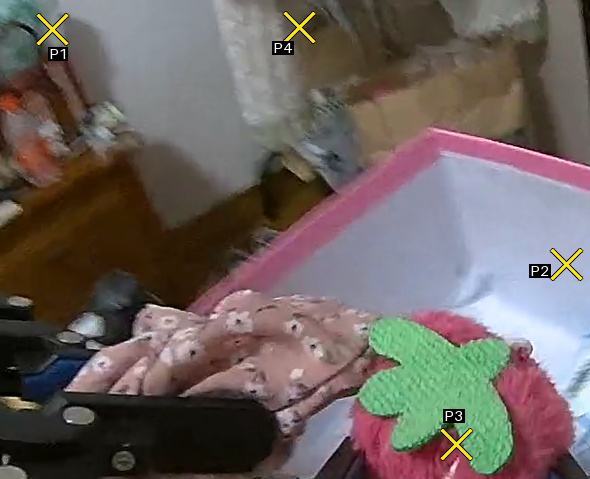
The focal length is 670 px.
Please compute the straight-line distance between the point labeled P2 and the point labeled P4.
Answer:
Approx. 891mm
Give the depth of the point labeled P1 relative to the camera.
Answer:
Approx. 1312mm
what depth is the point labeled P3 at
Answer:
Approx. 119mm
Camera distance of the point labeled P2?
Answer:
Approx. 295mm
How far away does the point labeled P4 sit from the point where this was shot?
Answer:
Approx. 1097mm
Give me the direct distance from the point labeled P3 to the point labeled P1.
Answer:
Approx. 1400mm
